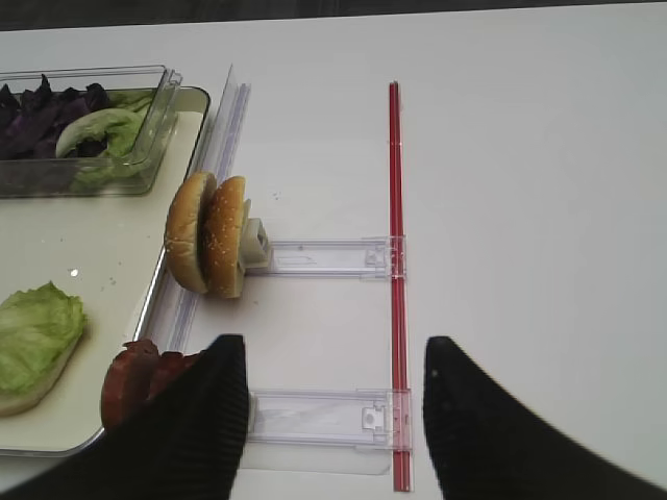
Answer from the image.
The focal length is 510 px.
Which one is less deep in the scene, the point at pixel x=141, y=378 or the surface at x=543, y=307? Should be the point at pixel x=141, y=378.
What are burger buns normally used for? Holding burger fillings
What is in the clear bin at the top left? Purple and green leafy vegetables
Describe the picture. Two dark gripper fingers reach over a white table with burger buns and reddish-brown round items in clear holders, a tray with lettuce on the left, and a clear bin of leafy vegetables.
